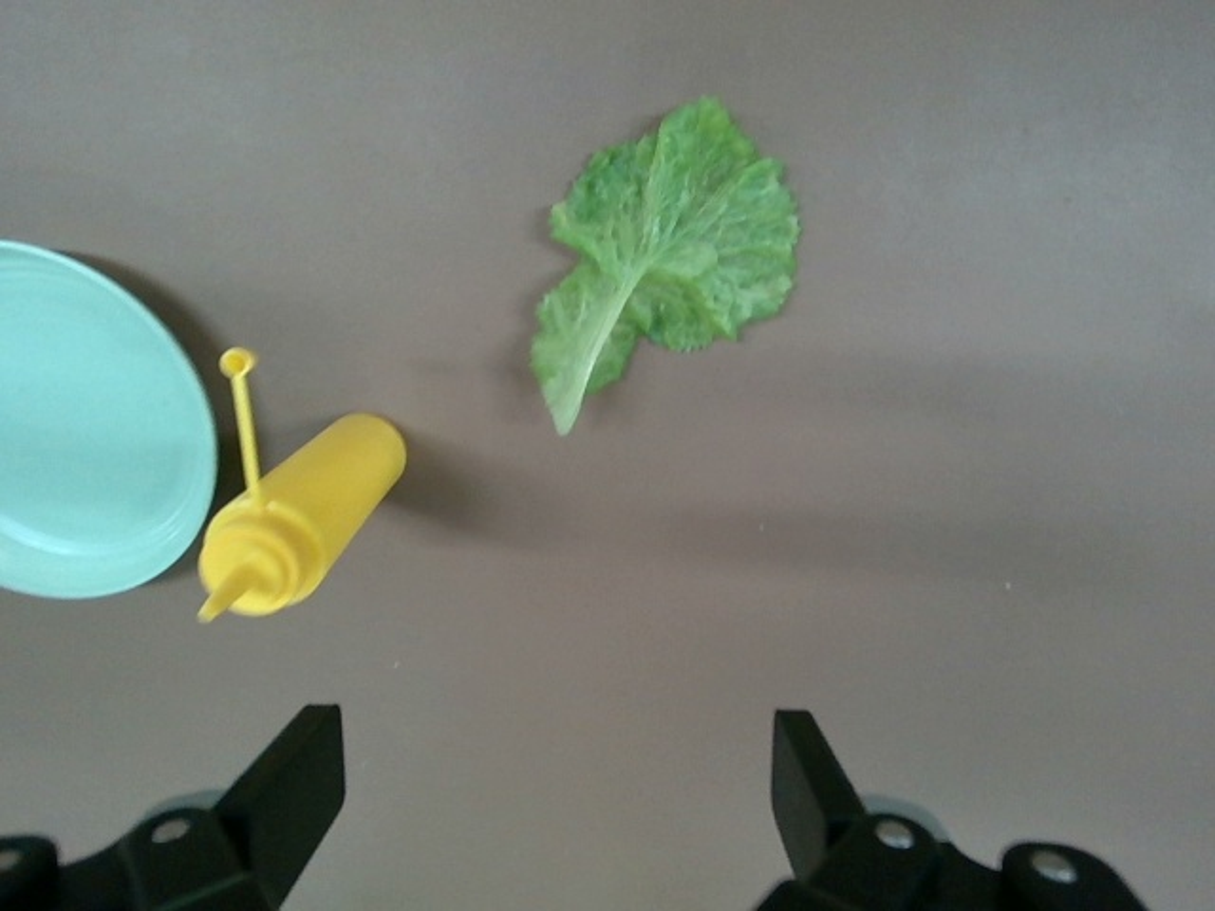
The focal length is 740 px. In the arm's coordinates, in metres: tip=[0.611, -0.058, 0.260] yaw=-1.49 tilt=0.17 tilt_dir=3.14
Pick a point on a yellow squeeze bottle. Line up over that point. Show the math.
Yellow squeeze bottle: at (276, 539)
Spot straight below the gripper: (594, 436)
Gap right in the picture ≈ -0.118 m
Gap up in the picture ≈ -0.002 m
Picture right, in the arm's axes = (cos(yaw), sin(yaw)) = (cos(-1.49), sin(-1.49)) = (0.081, -0.997)
Picture up, in the arm's axes = (-sin(yaw), cos(yaw)) = (0.997, 0.081)
Move = gap right · picture right + gap up · picture up = -0.118 · (0.081, -0.997) + (-0.002) · (0.997, 0.081) = (-0.012, 0.117) m
New position = tip + move = (0.611, -0.058) + (-0.012, 0.117) = (0.599, 0.059) m
Length of the move = √((-0.012)² + 0.117²) = 0.118 m
Already lined up (within 0.02 m)? 0.118 ≥ 0.02, so no
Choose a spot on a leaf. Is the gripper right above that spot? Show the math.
Leaf: at (676, 217)
Spot straight below the gripper: (594, 436)
Gap right in the picture ≈ 0.043 m
Gap up in the picture ≈ 0.117 m
Picture right, in the arm's axes = (cos(yaw), sin(yaw)) = (cos(-1.49), sin(-1.49)) = (0.081, -0.997)
Picture up, in the arm's axes = (-sin(yaw), cos(yaw)) = (0.997, 0.081)
Move = gap right · picture right + gap up · picture up = 0.043 · (0.081, -0.997) + 0.117 · (0.997, 0.081) = (0.120, -0.033) m
New position = tip + move = (0.611, -0.058) + (0.120, -0.033) = (0.731, -0.091) m
Length of the move = √(0.120² + (-0.033)²) = 0.124 m
Lined up (within 0.02 m)? 0.124 ≥ 0.02, so no
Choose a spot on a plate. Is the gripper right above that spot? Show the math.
Plate: at (107, 426)
Spot straight below the gripper: (594, 436)
Gap right in the picture ≈ -0.275 m
Gap up in the picture ≈ 0.010 m
Picture right, in the arm's axes = (cos(yaw), sin(yaw)) = (cos(-1.49), sin(-1.49)) = (0.081, -0.997)
Picture up, in the arm's axes = (-sin(yaw), cos(yaw)) = (0.997, 0.081)
Move = gap right · picture right + gap up · picture up = -0.275 · (0.081, -0.997) + 0.010 · (0.997, 0.081) = (-0.012, 0.275) m
New position = tip + move = (0.611, -0.058) + (-0.012, 0.275) = (0.599, 0.217) m
Length of the move = √((-0.012)² + 0.275²) = 0.275 m
Lined up (within 0.02 m)? 0.275 ≥ 0.02, so no
